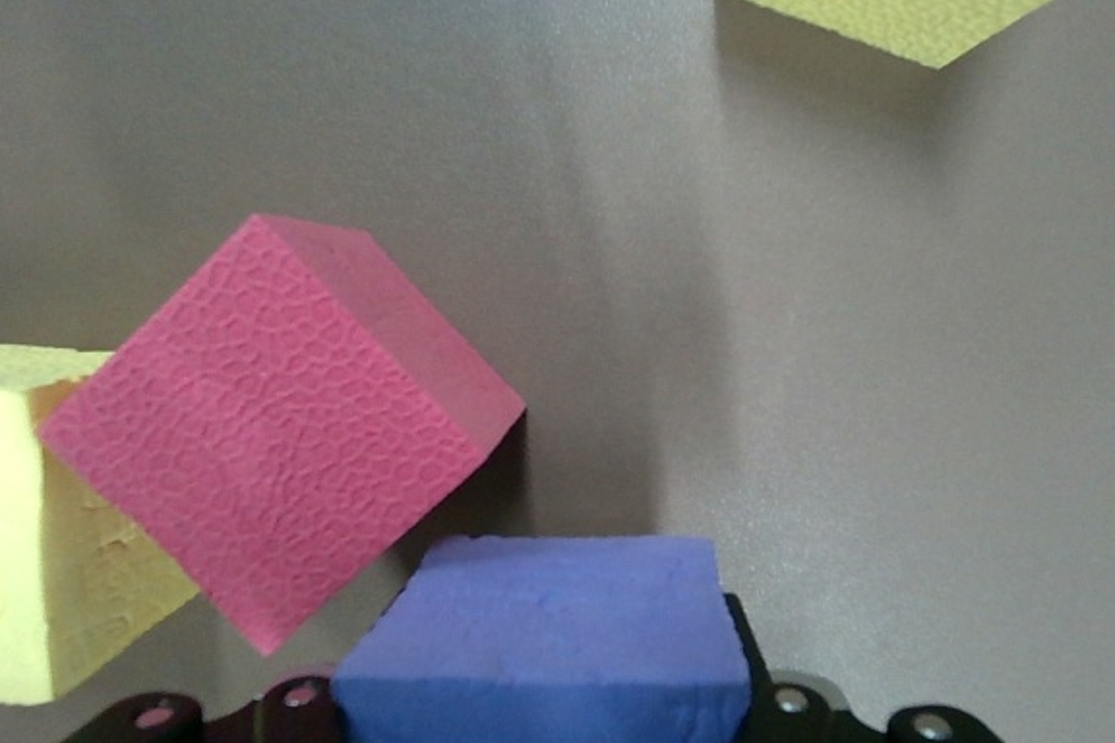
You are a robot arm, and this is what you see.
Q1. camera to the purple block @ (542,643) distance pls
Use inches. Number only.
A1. 4.5

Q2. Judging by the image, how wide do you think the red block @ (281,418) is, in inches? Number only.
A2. 3.0

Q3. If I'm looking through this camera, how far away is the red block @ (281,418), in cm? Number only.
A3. 13.5

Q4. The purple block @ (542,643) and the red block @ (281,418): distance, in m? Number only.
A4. 0.062

